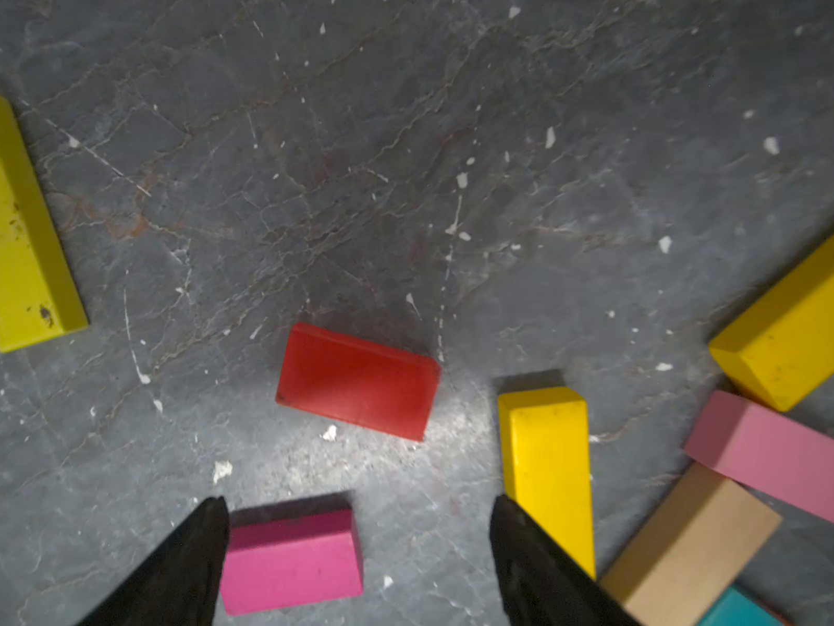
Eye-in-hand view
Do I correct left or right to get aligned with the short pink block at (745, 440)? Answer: Right, that's it.
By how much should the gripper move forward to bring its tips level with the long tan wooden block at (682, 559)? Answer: Around 2.6 centimetres to go.
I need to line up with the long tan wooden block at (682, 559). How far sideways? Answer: Should be 12.9 centimetres to the right.
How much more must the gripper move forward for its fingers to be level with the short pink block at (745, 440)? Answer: 4.1 centimetres from the fingertips.
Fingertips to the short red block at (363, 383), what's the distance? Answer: 4.8 centimetres from the fingertips.
